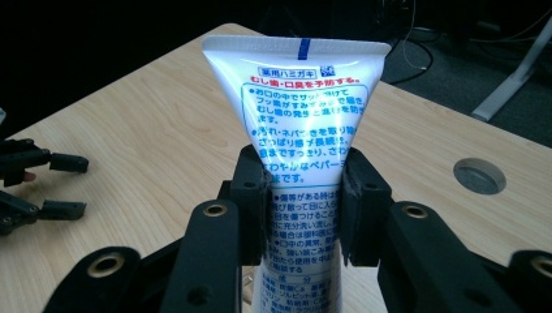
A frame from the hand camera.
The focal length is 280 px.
which of the surface at (277, 254) and the surface at (313, 31) does the camera see from farther away
The surface at (313, 31).
Of the surface at (514, 200) and the surface at (208, 290), which sits deeper in the scene?
The surface at (514, 200).
Next, the distance between the surface at (277, 254) and the surface at (208, 290).
Approximately 1.7 in.
How far are the surface at (330, 138) and the surface at (189, 115) from each other?
Approximately 14.9 in.
how far is it the surface at (514, 200) to the surface at (307, 31)
Approximately 51.6 in.
Check whether the distance from the camera to the surface at (307, 31) is below 120 in. Return a boolean.
True
Please report the distance between the lens and the surface at (330, 138).
Approximately 3.5 in.
What distance is the surface at (189, 115) from the camera at?
Approximately 16.9 in.
